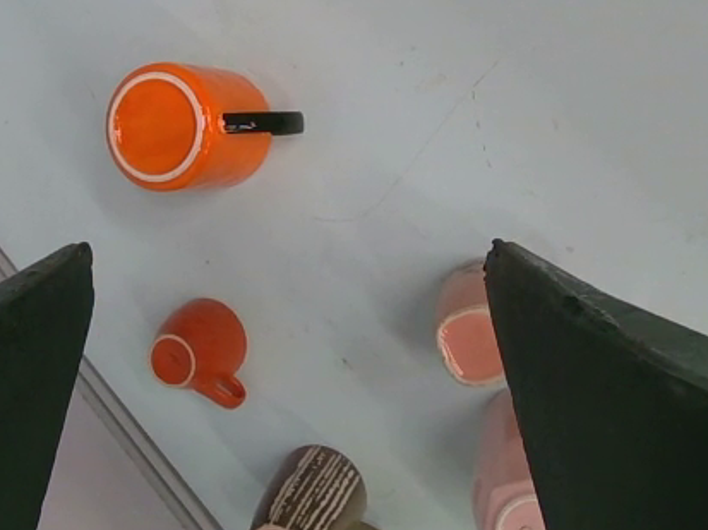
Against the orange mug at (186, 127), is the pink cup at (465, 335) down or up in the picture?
down
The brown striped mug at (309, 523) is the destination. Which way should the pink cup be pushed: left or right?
left
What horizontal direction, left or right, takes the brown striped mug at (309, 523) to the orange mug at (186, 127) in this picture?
left
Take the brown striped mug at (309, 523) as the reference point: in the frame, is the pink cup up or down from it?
up
